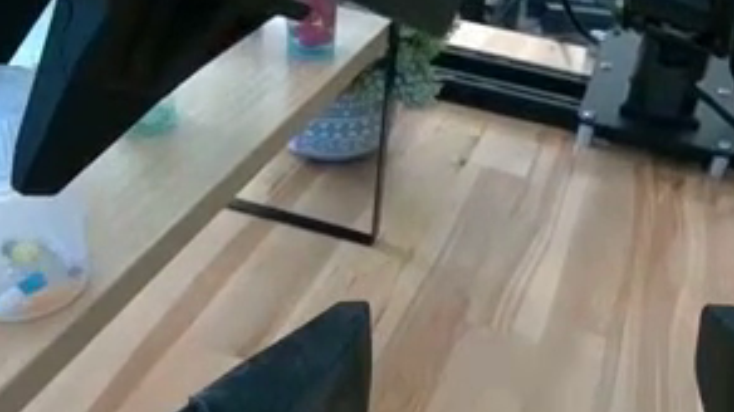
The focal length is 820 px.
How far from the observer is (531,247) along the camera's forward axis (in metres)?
0.519

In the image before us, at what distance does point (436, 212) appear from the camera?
54.6 centimetres

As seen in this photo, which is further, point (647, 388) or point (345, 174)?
point (345, 174)

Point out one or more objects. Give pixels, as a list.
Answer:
- clear white-capped bottle (8,222)

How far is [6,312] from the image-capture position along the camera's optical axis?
0.759ft

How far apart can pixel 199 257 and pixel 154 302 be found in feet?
0.148

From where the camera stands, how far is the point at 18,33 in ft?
0.805

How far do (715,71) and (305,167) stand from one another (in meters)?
0.352

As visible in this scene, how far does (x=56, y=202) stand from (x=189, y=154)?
79 millimetres

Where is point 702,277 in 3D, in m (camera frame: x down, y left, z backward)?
(0.046, -0.216, -0.500)

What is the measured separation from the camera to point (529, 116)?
0.666m

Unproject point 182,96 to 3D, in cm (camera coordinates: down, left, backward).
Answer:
(-4.5, 7.4, -34.7)

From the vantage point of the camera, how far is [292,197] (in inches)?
21.69

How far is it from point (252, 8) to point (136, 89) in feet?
0.127

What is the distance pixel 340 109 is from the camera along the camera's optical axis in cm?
54.8

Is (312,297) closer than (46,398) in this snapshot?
No

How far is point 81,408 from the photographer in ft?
1.302

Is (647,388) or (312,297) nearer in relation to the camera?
(647,388)
